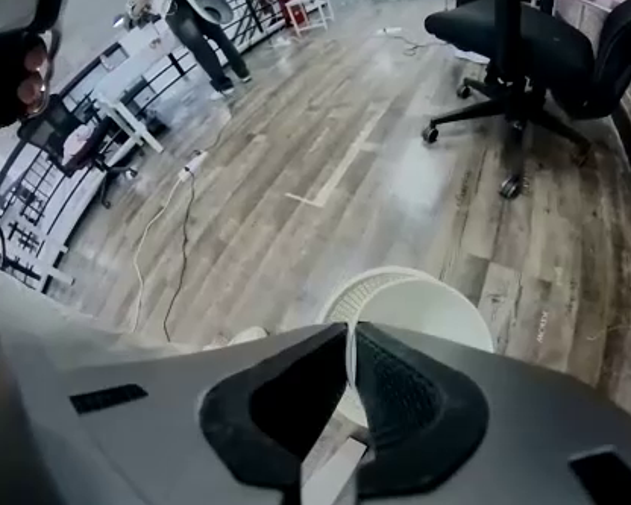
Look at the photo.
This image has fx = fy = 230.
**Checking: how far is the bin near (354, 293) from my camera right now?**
Roughly 44 cm

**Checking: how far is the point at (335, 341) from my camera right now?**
Roughly 10 cm

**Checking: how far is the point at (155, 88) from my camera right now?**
Roughly 200 cm

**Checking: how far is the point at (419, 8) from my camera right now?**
Roughly 156 cm

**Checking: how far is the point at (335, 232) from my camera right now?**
Roughly 78 cm

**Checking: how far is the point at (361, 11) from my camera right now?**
Roughly 196 cm

